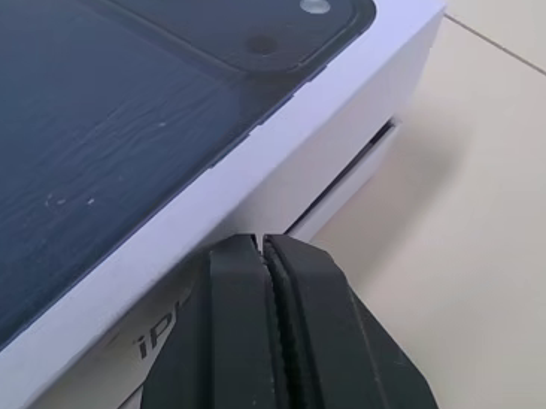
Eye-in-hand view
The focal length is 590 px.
distance from camera to the spot at pixel (2, 167)?
A) 4 centimetres B) 9 centimetres
Answer: B
How much greater is the camera distance to the spot at pixel (233, 47) than to the spot at pixel (240, 323)?
A) 7 centimetres B) 2 centimetres C) 3 centimetres D) 5 centimetres
Answer: D
What's the as-the-crow-flies distance from the spot at pixel (2, 167) to the spot at pixel (136, 30)?
A) 4 centimetres B) 1 centimetre C) 2 centimetres
Answer: A
Does the spot at pixel (393, 284) appear deeper in the image than the spot at pixel (103, 108)?
A) Yes B) No
Answer: A
Am I right that the spot at pixel (64, 191) is closer to the camera than the spot at pixel (136, 30), or not?
A) No B) Yes
Answer: B
